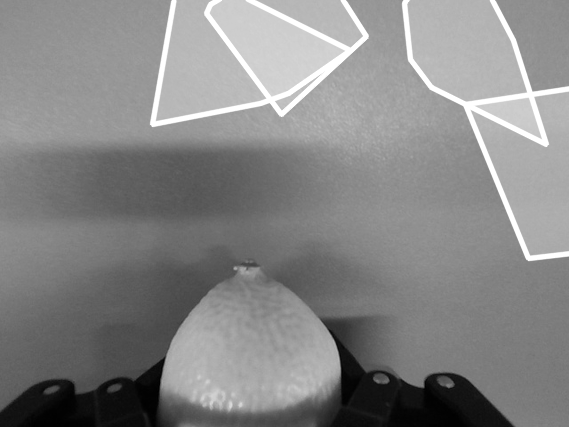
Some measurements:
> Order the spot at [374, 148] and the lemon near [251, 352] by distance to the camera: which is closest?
lemon near [251, 352]
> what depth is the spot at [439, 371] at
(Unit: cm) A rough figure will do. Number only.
17
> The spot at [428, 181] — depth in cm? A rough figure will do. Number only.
15
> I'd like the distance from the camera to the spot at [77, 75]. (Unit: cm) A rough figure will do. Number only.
14
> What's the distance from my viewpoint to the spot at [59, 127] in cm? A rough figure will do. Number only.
14
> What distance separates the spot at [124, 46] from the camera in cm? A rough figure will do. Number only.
14
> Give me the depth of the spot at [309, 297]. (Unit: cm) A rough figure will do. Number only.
16
